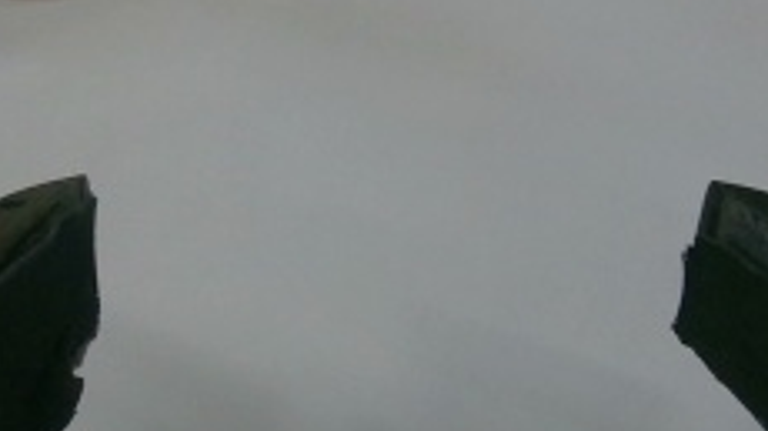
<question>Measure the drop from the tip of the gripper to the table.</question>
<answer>The tips are 7.0 centimetres up.</answer>
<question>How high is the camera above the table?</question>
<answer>The camera is at 15.2 centimetres.</answer>
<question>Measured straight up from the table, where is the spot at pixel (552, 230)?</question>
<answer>It's 0.0 centimetres up.</answer>
